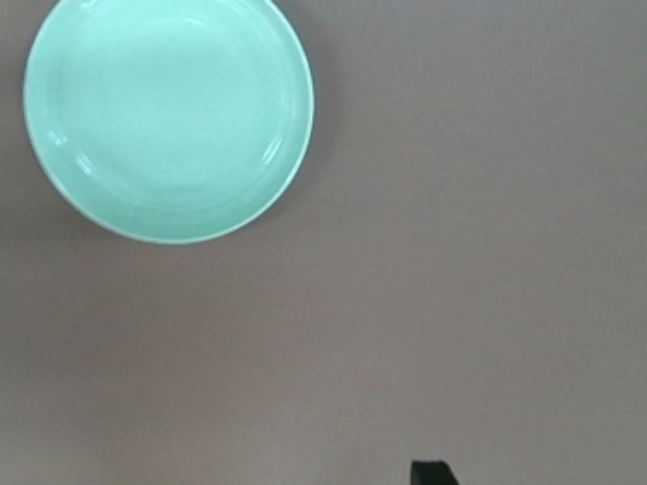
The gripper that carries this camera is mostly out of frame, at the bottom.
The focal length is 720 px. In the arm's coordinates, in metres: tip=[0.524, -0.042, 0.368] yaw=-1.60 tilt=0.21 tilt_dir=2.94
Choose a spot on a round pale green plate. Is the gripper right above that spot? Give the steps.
Round pale green plate: at (170, 80)
Spot straight below the gripper: (243, 133)
Error right in the image ≈ -0.050 m
Error up in the image ≈ 0.039 m
Image right, in the arm's axes = (cos(yaw), sin(yaw)) = (cos(-1.60), sin(-1.60)) = (-0.029, -1.000)
Image up, in the arm's axes = (-sin(yaw), cos(yaw)) = (1.000, -0.029)
Move = error right × image right + error up × image up = -0.050 × (-0.029, -1.000) + 0.039 × (1.000, -0.029) = (0.040, 0.049) m
Goal = tip + move = (0.524, -0.042) + (0.040, 0.049) = (0.564, 0.007) m
Distance to move = √(0.040² + 0.049²) = 0.063 m
Lined up (within 0.02 m)? 0.063 ≥ 0.02, so no
